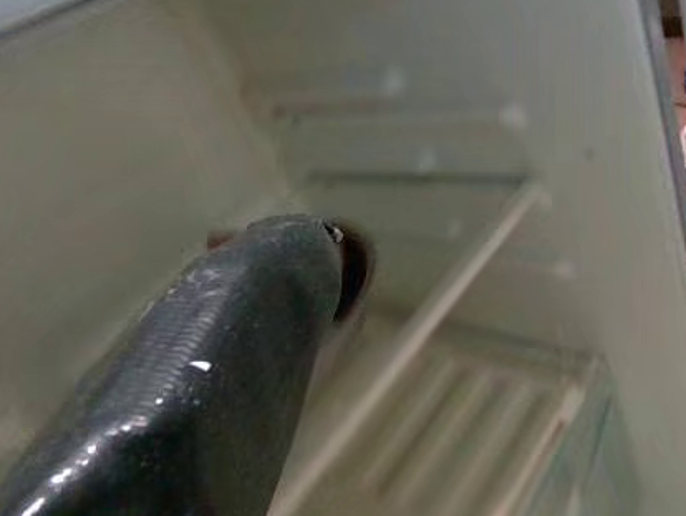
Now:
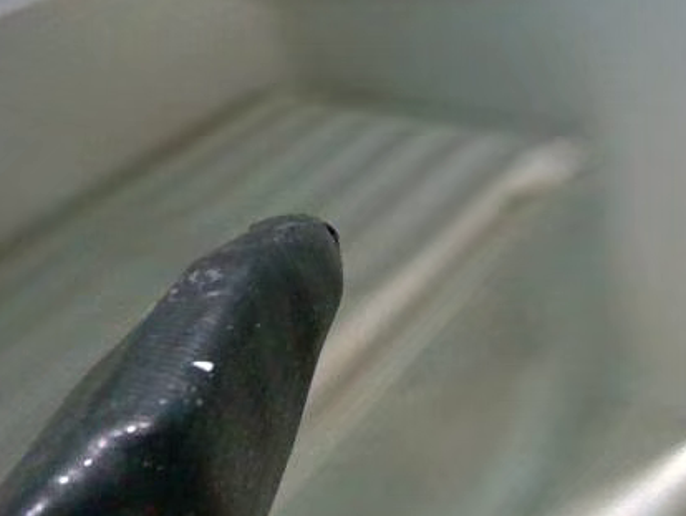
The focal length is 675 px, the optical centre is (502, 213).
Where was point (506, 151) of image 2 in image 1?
[542, 385]
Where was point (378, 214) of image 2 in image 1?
[463, 459]
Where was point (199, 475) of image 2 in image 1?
on the gripper
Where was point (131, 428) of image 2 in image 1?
on the gripper
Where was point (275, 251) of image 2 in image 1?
on the gripper
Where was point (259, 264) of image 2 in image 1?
on the gripper
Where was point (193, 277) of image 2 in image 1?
on the gripper
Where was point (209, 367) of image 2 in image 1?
on the gripper
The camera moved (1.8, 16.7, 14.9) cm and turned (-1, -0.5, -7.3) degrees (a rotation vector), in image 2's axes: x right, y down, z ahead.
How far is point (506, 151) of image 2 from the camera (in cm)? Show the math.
Same point in image 1: (542, 385)
Lens distortion: small
With the camera's turn undone = (542, 385) rotated by (1, 0.5, 7.3) degrees = (526, 377)
Parallax in y = 377 - 151 = 226 px
Pixels from centre = 377 - 213 = 164 px
Depth = (focal length * move down - pixels from centre * move ahead) / parallax = (675 * 16.7 - 164 * 14.9) / 226 = (11272.5 - 2443.6) / 226 = 8828.9 / 226 = 39.1 cm
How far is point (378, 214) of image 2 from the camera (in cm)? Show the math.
Same point in image 1: (463, 459)
Lens distortion: small
With the camera's turn undone = (463, 459) rotated by (1, 0.5, 7.3) degrees = (439, 439)
Parallax in y = 439 - 214 = 225 px
Pixels from centre = 439 - 213 = 226 px
Depth = (focal length * move down - pixels from centre * move ahead) / parallax = (675 * 16.7 - 226 * 14.9) / 225 = (11272.5 - 3367.4) / 225 = 7905.1 / 225 = 35.1 cm
